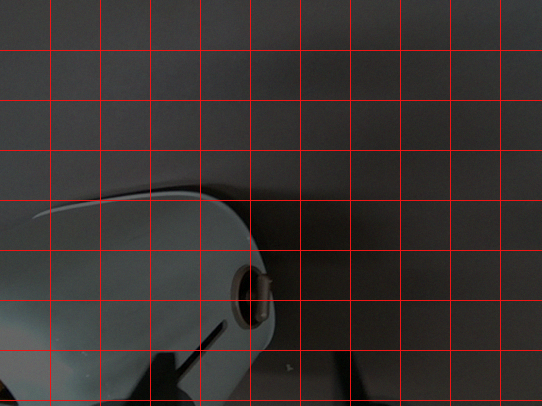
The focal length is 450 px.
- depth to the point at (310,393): 34.6 cm
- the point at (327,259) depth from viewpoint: 30.0 cm
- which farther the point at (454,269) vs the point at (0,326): the point at (454,269)
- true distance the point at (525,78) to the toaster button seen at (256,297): 19.4 cm
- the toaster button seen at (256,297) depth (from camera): 28.2 cm
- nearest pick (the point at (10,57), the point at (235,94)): the point at (235,94)
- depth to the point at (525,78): 22.0 cm
